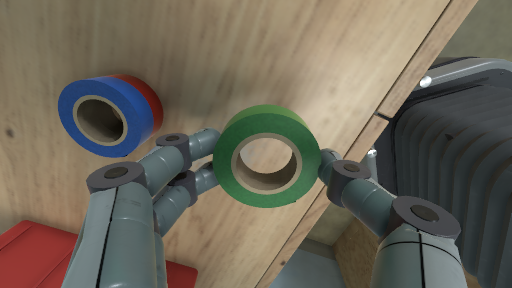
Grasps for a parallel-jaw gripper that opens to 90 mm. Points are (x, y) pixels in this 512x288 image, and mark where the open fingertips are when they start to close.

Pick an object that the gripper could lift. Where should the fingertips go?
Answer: [[92, 64], [151, 152]]

